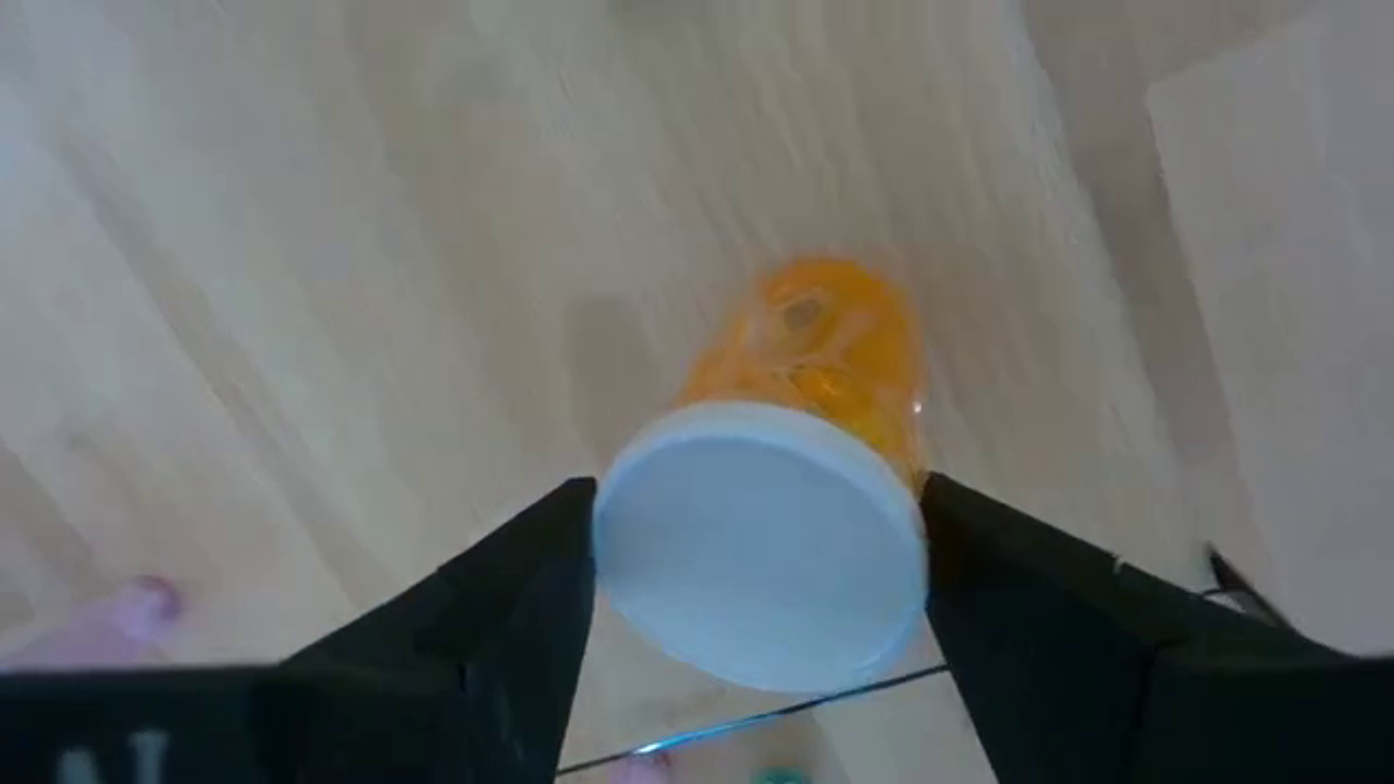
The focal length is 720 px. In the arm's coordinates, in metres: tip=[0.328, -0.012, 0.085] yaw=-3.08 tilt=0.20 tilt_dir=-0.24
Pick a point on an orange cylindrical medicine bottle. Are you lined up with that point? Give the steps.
Orange cylindrical medicine bottle: pixel (796, 471)
Spot straight below the gripper: (766, 515)
Gap right in the image ≈ 0.004 m
Gap up in the image ≈ 0.017 m
Image right, in the arm's axes = (cos(yaw), sin(yaw)) = (cos(-3.08), sin(-3.08)) = (-0.998, -0.062)
Image up, in the arm's axes = (-sin(yaw), cos(yaw)) = (0.062, -0.998)
Move = gap right * image right + gap up * image up = 0.004 * (-0.998, -0.062) + 0.017 * (0.062, -0.998) = (-0.003, -0.017) m
Goal = tip + move = (0.328, -0.012) + (-0.003, -0.017) = (0.325, -0.029) m
Distance to move = sqrt((-0.003)^2 + (-0.017)^2) = 0.017 m
Lined up (within 0.02 m)? 0.017 < 0.02, so yes
